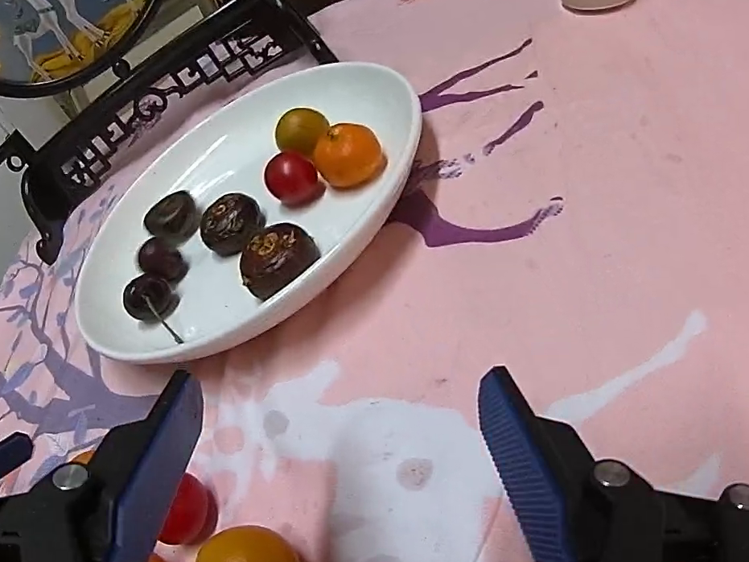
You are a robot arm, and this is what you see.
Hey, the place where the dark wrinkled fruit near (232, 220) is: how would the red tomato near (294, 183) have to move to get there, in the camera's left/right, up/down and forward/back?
left by 0.037 meters, down by 0.020 meters, forward by 0.006 meters
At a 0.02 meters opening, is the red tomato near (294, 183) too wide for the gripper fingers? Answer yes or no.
yes
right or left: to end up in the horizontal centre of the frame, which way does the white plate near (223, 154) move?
right
